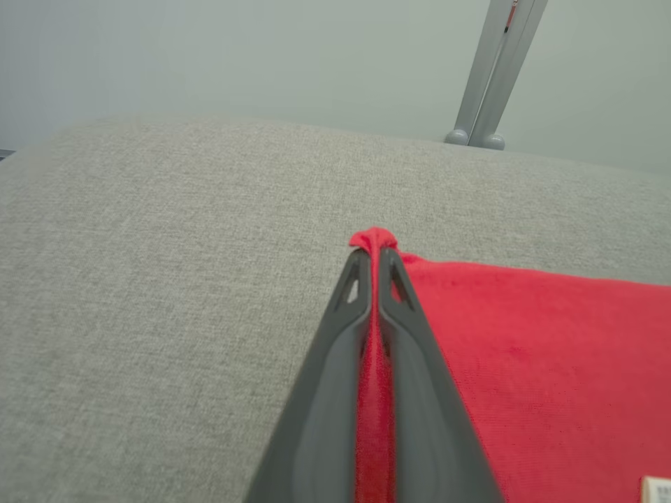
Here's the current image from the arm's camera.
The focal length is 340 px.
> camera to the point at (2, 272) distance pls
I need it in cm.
17.2 cm
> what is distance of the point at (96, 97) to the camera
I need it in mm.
630 mm
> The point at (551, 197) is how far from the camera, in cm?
22.3 cm
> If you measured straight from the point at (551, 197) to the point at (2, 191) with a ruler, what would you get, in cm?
36.2 cm
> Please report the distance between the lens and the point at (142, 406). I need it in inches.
5.1 in
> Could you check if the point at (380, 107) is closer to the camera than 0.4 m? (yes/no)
No
